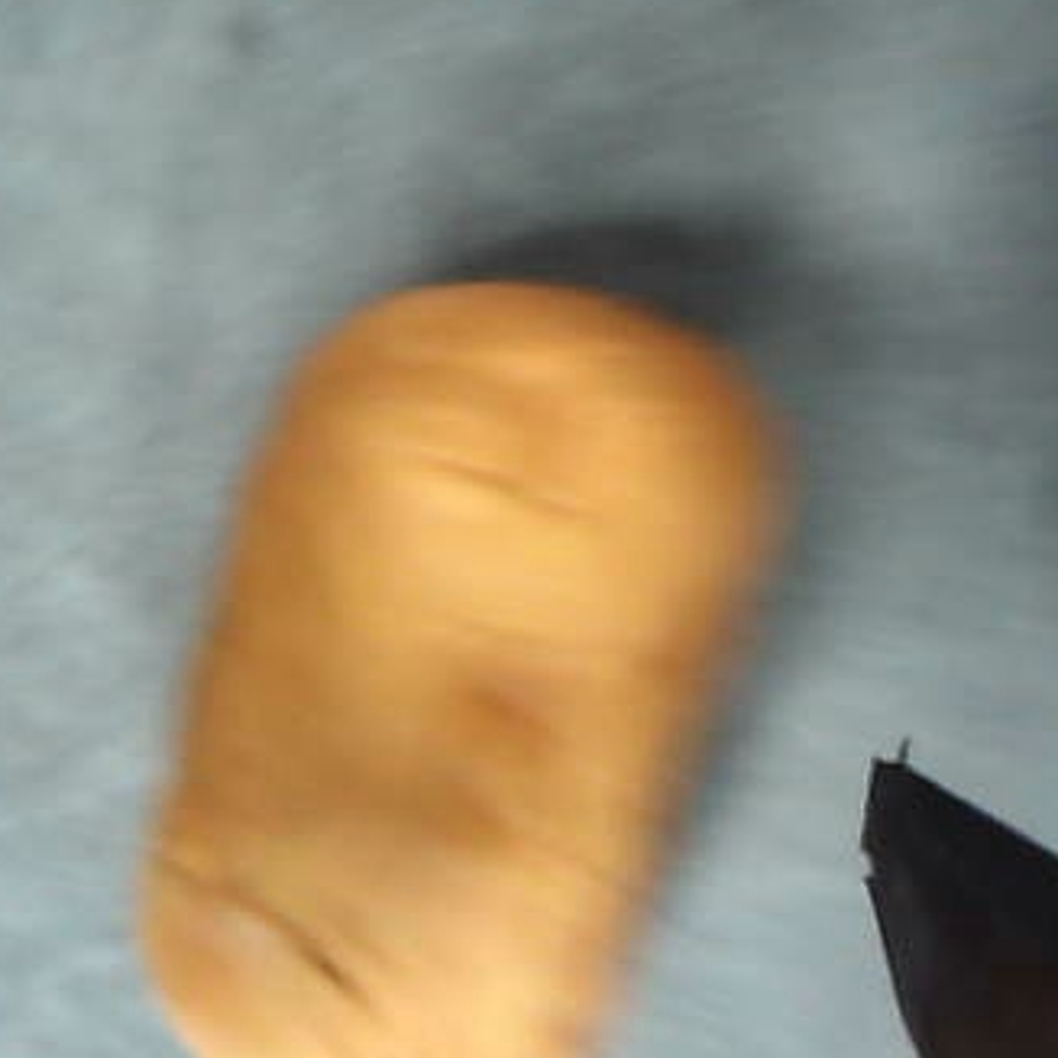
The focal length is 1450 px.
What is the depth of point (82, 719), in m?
0.177
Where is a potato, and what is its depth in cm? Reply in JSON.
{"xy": [503, 545], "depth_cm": 11.8}
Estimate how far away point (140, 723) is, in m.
0.176
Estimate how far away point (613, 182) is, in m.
0.155
